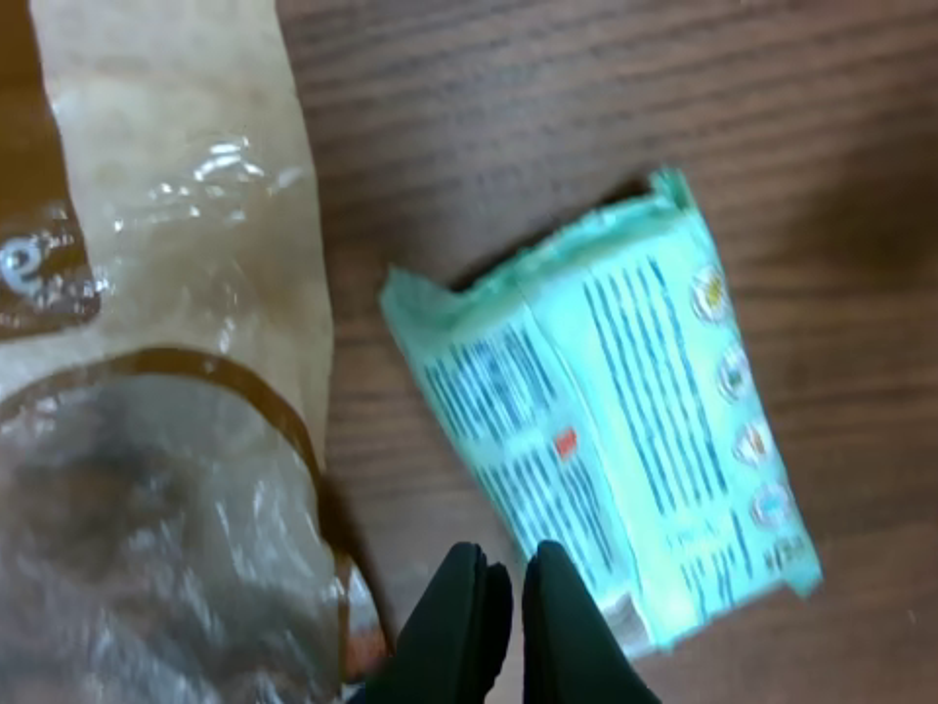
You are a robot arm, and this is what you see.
The teal packet is approximately 6.8 centimeters in width.
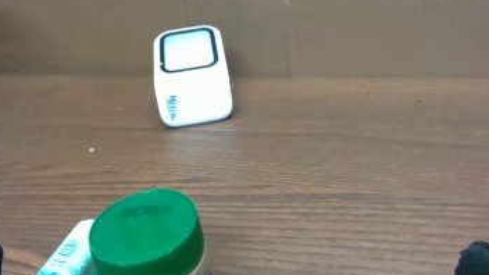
The scanner is approximately 9.2 centimeters in width.
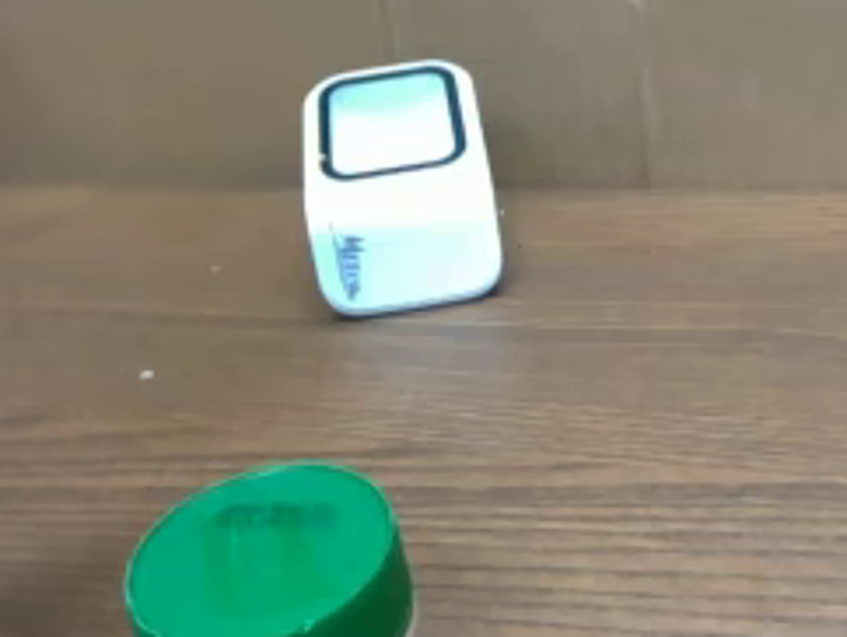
The white scanner is approximately 9.0 centimeters in width.
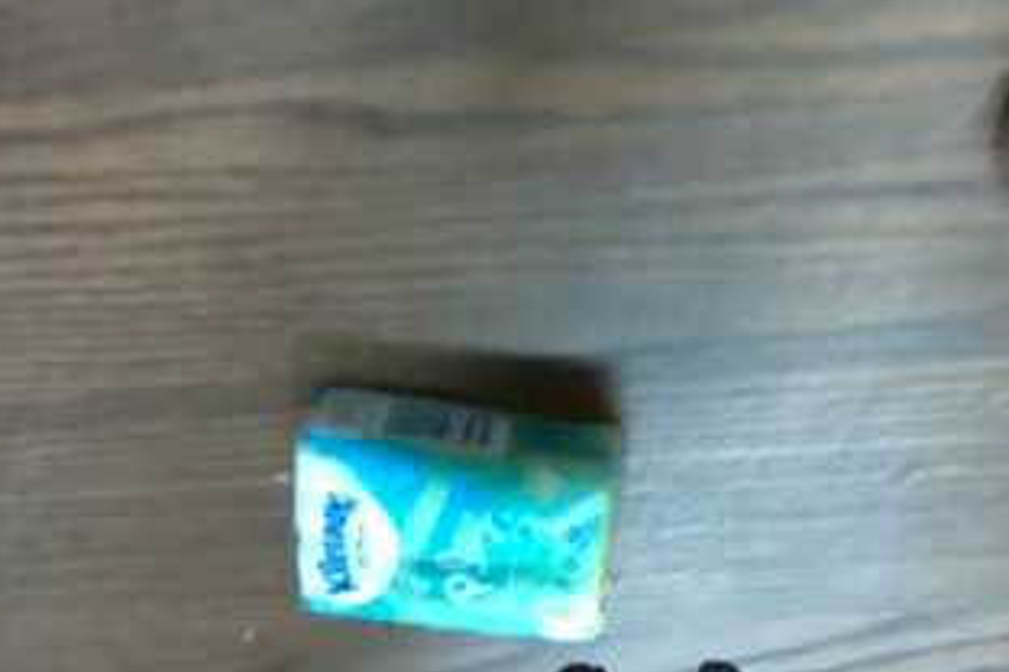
The tissue pack is approximately 7.5 centimeters in width.
